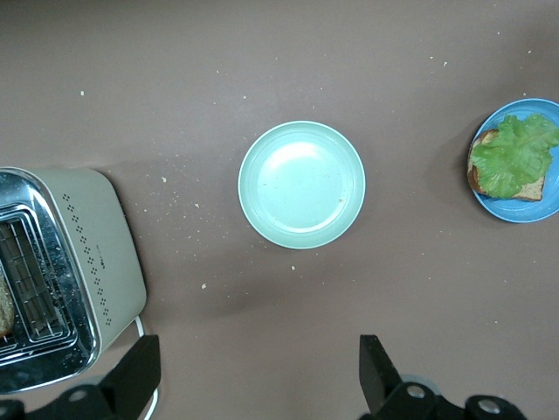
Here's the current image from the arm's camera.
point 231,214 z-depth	54.9 cm
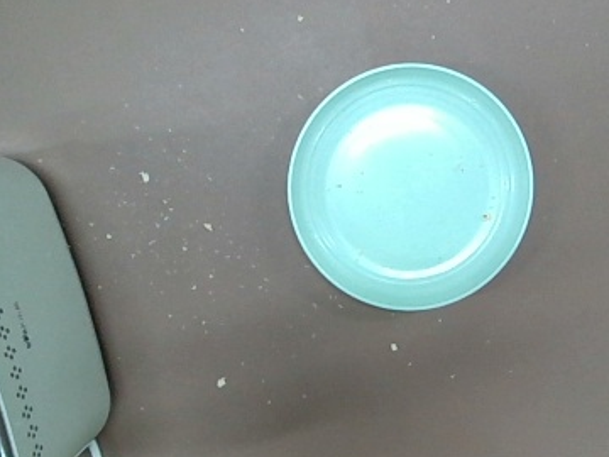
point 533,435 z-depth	56.0 cm
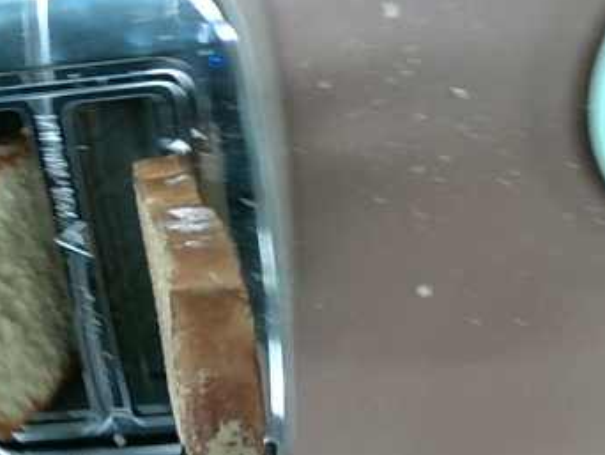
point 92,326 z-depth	27.6 cm
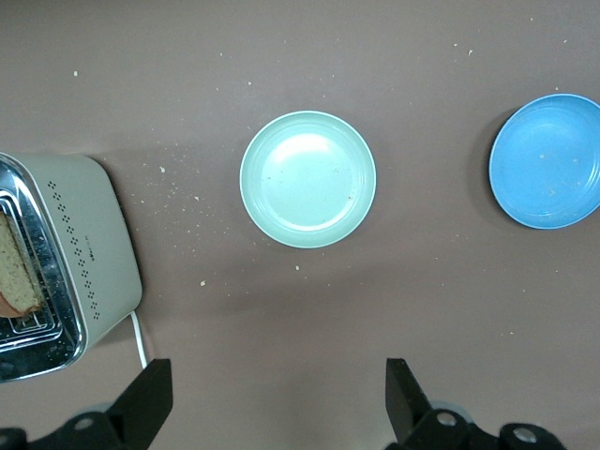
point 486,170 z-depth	55.3 cm
